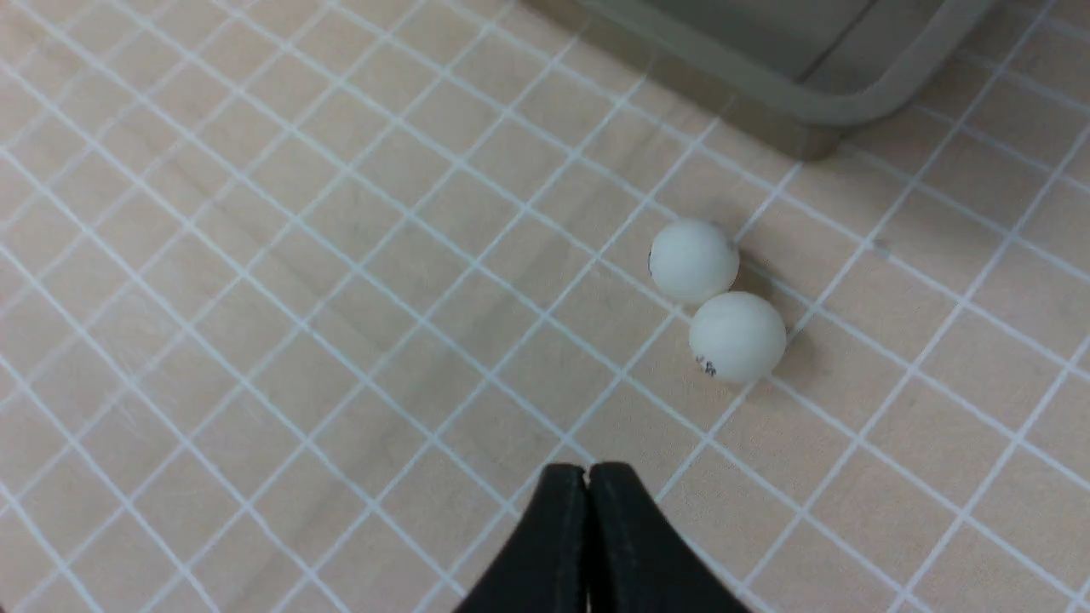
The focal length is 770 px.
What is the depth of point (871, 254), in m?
0.353
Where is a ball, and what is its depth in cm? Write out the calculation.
Pixel: (694, 254)
Edges: (665, 226), (716, 294)
Span in pixels = √((716 − 665)² + (294 − 226)²) = 85 px
Actual span ≈ 3.7 cm
Distance from the camera = focal length × actual span ÷ span in pixels = 770 × 3.7 ÷ 85 = 33.5 cm
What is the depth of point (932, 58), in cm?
28.6
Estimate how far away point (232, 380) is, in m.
0.386
